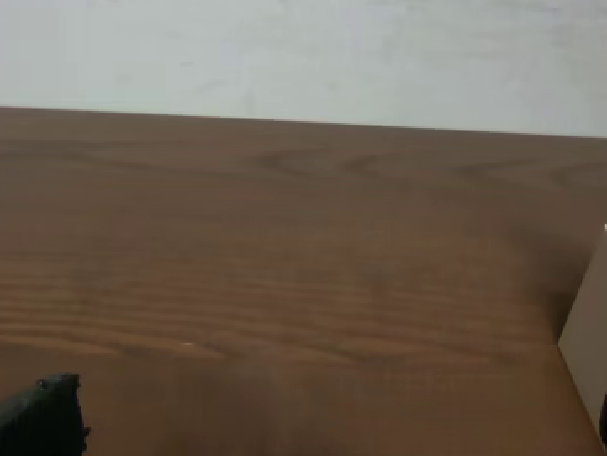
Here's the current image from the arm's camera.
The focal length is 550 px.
Please give distance of point <315, 418> from point <84, 259>. I need it in cm.
20.6 cm

What distance separates point <515, 239> from the camera, in cm?
43.7 cm

From where this photo was taken, how far away is point <315, 418>, in cm?
29.1 cm

Quick one: depth of point <550, 34>, in cm?
55.4 cm

